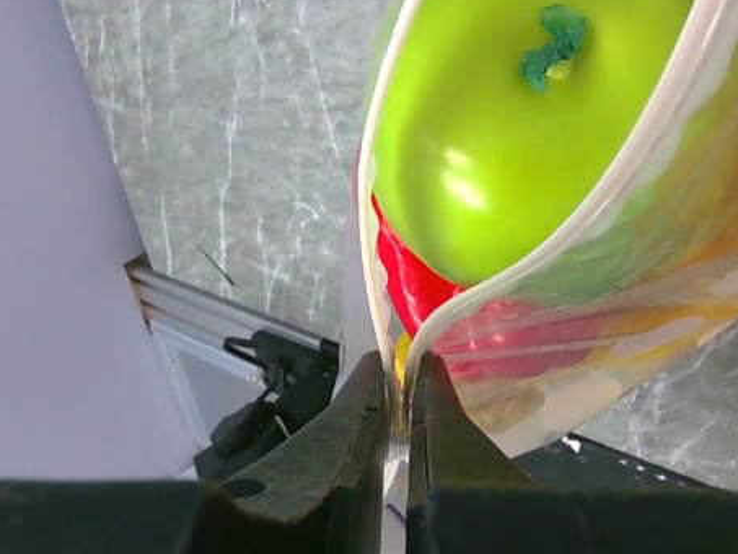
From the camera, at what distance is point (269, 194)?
50.4 centimetres

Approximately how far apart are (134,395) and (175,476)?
5.67 inches

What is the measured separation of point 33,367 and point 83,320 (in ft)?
0.212

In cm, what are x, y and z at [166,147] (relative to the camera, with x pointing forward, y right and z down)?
(56.3, -17.1, -11.0)

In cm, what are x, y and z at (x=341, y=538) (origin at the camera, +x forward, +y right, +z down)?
(5.8, -0.2, 2.4)

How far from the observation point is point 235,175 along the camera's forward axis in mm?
520

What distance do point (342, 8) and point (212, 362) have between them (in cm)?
43.0

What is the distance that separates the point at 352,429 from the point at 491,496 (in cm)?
6.5

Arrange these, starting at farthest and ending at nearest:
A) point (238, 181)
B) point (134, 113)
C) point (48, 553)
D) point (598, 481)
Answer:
point (134, 113) > point (238, 181) > point (598, 481) > point (48, 553)

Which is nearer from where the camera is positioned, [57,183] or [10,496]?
[10,496]

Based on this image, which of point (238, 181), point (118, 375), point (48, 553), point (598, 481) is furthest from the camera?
point (118, 375)

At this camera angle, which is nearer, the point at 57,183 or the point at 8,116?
the point at 8,116

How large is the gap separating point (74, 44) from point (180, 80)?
5.56 inches

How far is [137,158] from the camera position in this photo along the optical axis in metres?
0.603

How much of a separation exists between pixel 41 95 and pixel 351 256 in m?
0.346

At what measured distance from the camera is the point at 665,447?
14.73 inches

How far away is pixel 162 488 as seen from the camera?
35 millimetres

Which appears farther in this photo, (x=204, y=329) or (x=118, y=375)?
(x=118, y=375)

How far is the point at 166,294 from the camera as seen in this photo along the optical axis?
0.691 m

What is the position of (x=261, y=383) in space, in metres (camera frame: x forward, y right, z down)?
(0.646, -0.106, 0.106)

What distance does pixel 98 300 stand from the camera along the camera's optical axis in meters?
0.695

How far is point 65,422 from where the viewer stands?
700mm

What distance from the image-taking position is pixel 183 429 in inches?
32.57
